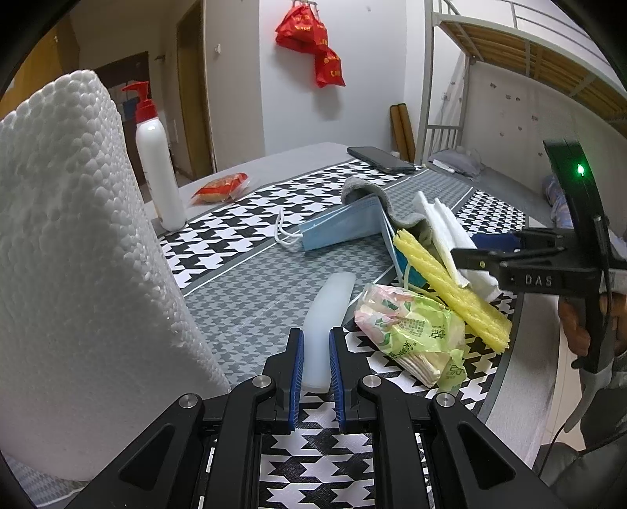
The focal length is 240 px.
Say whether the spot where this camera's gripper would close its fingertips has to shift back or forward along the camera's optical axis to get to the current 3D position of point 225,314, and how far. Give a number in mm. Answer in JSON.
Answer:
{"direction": "forward", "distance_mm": 45}

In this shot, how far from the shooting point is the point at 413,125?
193.8 cm

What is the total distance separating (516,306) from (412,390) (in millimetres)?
146

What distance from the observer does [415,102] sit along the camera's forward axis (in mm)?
1768

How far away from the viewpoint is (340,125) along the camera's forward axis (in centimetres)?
151.5

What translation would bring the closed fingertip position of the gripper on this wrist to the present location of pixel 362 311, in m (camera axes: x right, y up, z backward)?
(0.030, 0.010, -0.018)

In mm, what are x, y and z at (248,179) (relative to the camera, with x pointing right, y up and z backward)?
(-102, 142, -339)

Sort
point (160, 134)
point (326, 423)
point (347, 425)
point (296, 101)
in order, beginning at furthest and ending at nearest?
point (296, 101) → point (160, 134) → point (326, 423) → point (347, 425)

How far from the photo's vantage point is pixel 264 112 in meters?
1.097

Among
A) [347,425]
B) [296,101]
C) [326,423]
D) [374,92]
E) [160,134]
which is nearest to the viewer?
[347,425]

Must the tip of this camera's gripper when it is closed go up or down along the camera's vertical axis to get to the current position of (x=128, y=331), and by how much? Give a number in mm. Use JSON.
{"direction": "up", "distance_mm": 17}

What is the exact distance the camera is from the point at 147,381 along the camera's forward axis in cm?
6.7

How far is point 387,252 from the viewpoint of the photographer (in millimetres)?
231

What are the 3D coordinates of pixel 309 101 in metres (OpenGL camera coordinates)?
(-0.035, 1.070, -1.232)

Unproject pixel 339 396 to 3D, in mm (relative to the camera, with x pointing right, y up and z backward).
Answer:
(8, -42, -74)

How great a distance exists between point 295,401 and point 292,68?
154.8cm

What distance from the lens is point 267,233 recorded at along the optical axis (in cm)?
25.8

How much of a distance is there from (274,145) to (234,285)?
1.317 meters

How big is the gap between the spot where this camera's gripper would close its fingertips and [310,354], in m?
0.013

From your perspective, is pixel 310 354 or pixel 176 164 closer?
pixel 310 354

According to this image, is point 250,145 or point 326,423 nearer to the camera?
point 326,423

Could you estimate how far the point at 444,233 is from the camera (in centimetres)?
18.9

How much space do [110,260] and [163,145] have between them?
246 mm

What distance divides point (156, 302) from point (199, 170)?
289.6 cm

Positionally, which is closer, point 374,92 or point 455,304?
point 455,304

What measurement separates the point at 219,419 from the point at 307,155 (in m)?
0.518

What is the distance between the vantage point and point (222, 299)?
0.187 m
